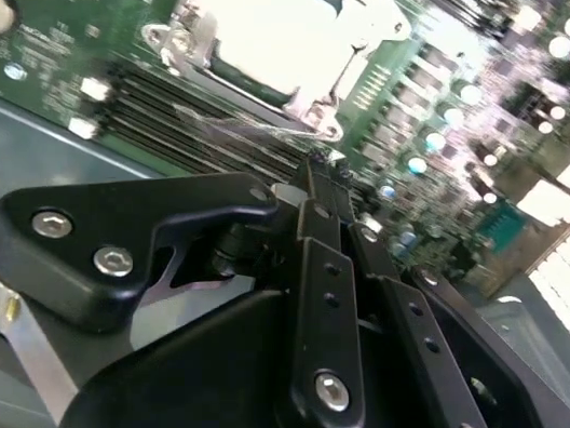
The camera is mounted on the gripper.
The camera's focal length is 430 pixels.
Q: Estimate the distance between the camera and point (440, 71).
A) 197mm B) 127mm
A: A)
Q: Check whether the distance from the camera to the cpu at (267, 17) exceeds 90mm.
A) No B) Yes
A: B)
Q: What distance separates point (202, 334) from the camera?
A) 119mm B) 71mm C) 42mm D) 201mm
A: B)
Q: Depth to point (95, 172), please.
A) 203mm B) 125mm C) 543mm D) 332mm
A: A)
